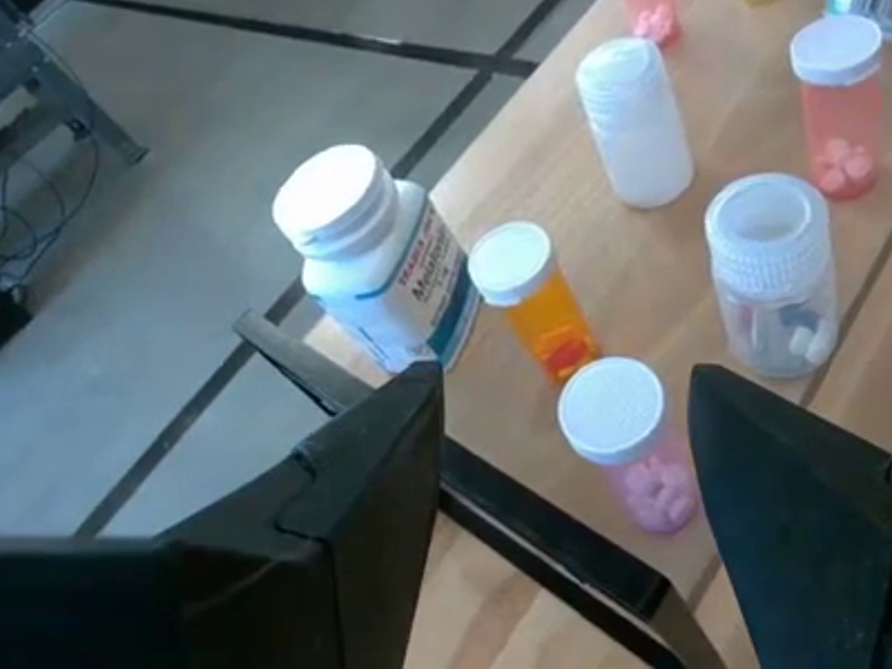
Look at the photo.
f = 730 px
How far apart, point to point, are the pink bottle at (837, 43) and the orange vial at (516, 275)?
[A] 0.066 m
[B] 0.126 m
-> [B]
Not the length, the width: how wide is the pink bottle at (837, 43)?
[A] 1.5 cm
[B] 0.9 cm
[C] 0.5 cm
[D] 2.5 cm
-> [D]
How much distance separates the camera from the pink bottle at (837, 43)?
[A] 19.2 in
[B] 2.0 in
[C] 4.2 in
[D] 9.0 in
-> [D]
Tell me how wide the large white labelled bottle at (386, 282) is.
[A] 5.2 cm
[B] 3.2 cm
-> [A]
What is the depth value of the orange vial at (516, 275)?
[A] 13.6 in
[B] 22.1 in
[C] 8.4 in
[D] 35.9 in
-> [C]
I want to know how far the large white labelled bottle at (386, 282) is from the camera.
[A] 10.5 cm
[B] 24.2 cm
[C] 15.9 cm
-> [B]
